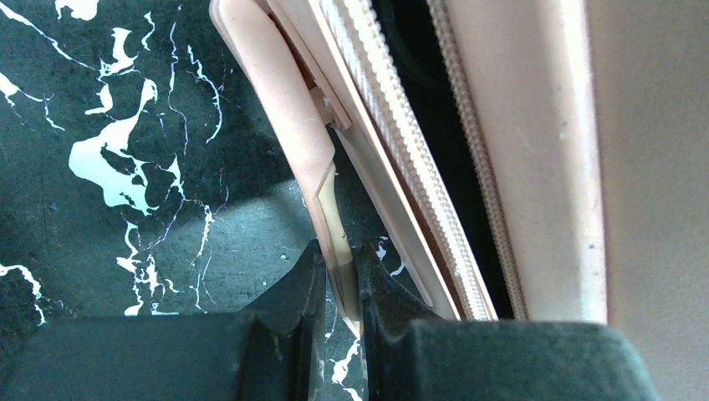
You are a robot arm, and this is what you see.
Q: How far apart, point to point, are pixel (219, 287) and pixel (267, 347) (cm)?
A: 16.6 centimeters
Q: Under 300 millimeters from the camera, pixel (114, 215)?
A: yes
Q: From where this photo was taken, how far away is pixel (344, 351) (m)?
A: 0.248 meters
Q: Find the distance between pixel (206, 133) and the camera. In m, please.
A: 0.160 meters
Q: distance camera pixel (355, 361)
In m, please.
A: 0.256 meters
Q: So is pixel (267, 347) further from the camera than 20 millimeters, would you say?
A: yes
